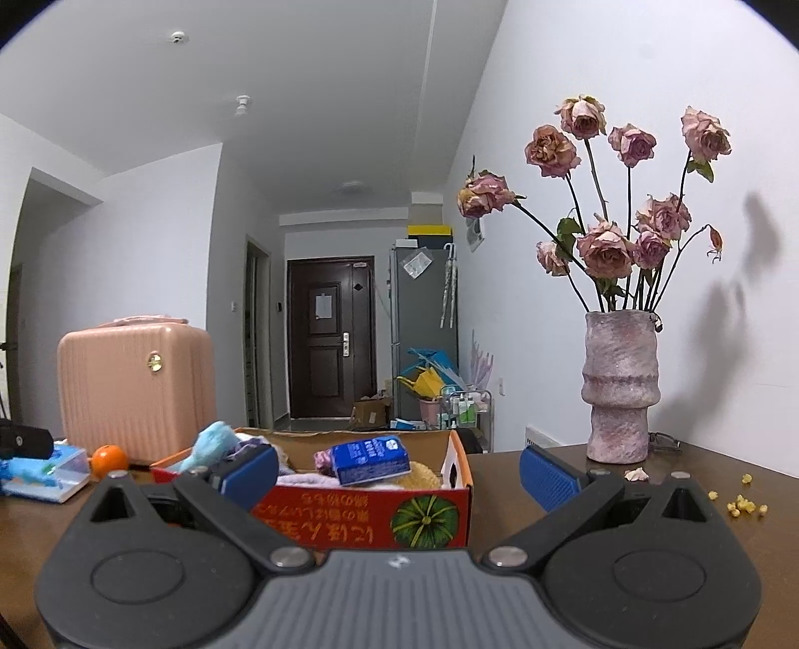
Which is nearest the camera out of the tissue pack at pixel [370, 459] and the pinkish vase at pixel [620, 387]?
tissue pack
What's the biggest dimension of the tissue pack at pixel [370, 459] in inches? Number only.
3.1
